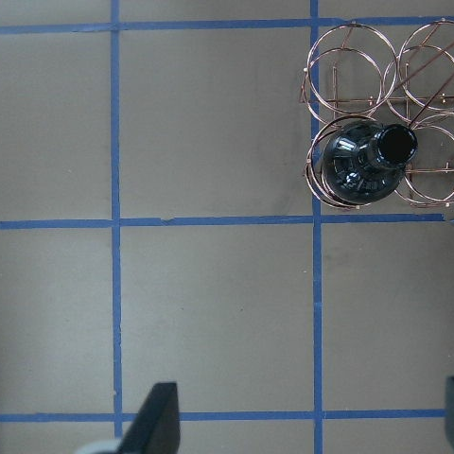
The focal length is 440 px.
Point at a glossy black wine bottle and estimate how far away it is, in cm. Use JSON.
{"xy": [372, 179], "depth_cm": 35.1}
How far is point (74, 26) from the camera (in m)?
0.530
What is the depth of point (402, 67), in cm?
53.1
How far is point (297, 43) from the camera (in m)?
0.530
